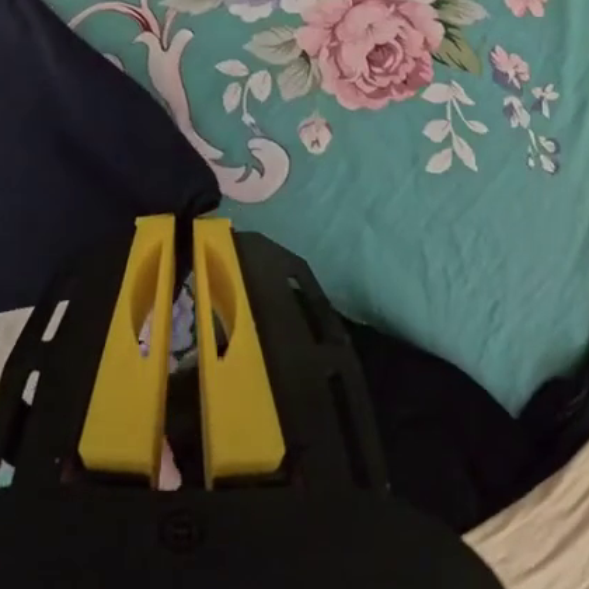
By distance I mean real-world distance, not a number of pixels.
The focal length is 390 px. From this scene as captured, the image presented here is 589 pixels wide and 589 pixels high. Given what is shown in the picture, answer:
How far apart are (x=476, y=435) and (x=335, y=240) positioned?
0.140 metres

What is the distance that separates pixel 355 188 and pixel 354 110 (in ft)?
0.149

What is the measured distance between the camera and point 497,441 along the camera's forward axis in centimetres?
22.3

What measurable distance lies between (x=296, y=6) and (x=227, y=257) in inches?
7.63

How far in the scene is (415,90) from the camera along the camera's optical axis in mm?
208

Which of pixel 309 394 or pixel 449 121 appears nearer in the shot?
pixel 309 394

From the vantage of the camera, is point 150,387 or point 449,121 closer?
point 150,387

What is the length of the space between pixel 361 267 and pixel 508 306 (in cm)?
9.7

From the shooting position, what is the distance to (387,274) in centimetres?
23.4

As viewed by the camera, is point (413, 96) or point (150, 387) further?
point (413, 96)

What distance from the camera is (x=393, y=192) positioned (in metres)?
0.223

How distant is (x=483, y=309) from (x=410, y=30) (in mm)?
169

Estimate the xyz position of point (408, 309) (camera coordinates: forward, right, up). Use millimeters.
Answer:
(237, 69, -10)

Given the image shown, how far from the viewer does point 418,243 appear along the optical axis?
0.229m

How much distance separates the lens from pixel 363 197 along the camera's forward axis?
0.738 feet

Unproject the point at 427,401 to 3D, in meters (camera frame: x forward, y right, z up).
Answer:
(0.205, 0.071, -0.056)

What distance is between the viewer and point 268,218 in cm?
23.2

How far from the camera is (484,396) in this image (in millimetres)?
227

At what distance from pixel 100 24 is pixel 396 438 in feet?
1.046

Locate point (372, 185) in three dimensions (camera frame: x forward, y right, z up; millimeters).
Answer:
(223, 47, 60)

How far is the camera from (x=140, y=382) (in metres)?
0.070
